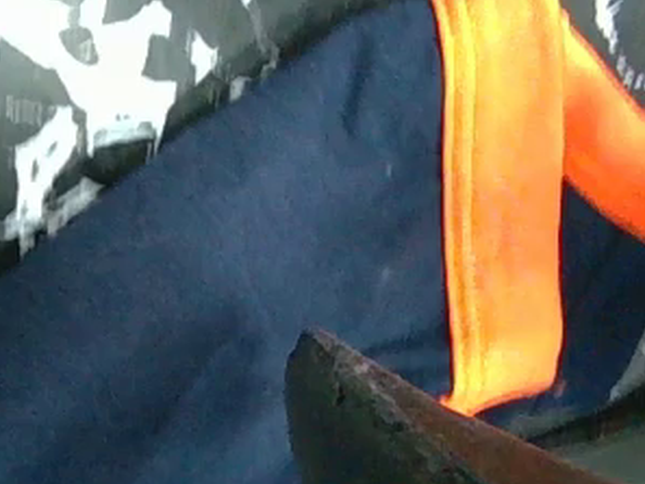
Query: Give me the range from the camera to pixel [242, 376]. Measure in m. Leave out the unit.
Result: 0.169
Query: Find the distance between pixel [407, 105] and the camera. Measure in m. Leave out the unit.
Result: 0.174
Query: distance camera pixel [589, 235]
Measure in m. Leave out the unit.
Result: 0.207
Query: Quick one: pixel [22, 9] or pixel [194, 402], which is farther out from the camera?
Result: pixel [194, 402]
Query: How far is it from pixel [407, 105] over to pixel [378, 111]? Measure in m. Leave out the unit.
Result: 0.006
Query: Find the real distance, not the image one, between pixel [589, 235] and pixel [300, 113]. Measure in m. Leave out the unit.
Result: 0.073
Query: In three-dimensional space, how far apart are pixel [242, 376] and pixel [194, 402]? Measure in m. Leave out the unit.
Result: 0.010
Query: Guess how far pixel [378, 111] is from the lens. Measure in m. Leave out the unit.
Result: 0.172
